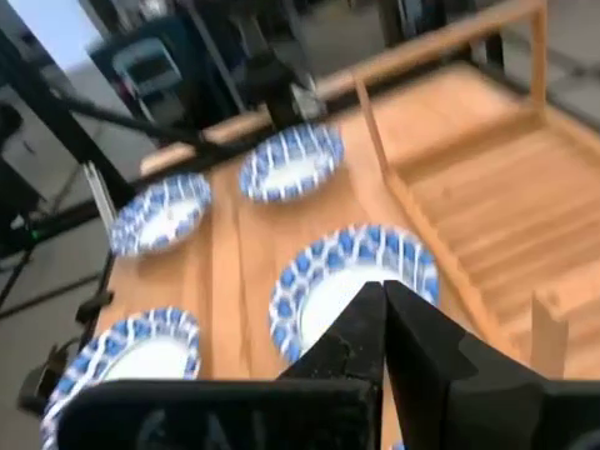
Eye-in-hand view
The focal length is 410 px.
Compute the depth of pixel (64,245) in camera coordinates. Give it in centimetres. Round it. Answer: 277
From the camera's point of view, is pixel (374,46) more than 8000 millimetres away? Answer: no
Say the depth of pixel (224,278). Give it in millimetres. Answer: 568
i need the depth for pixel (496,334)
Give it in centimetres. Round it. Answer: 35
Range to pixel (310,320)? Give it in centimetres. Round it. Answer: 45
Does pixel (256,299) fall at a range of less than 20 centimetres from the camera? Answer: no
